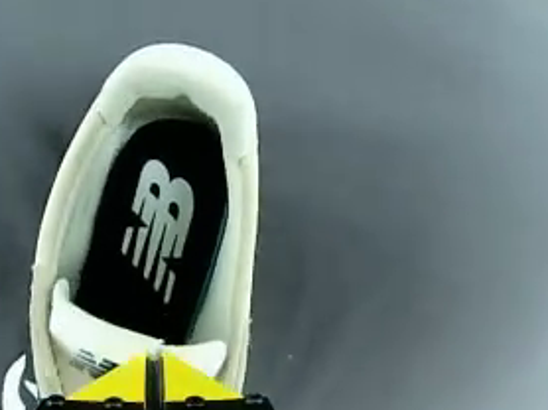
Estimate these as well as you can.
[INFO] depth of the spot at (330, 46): 26 centimeters
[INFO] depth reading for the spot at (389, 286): 26 centimeters
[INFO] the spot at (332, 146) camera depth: 25 centimeters
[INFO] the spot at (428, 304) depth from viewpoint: 27 centimeters
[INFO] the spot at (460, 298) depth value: 28 centimeters
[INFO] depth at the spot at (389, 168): 27 centimeters
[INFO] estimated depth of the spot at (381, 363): 26 centimeters
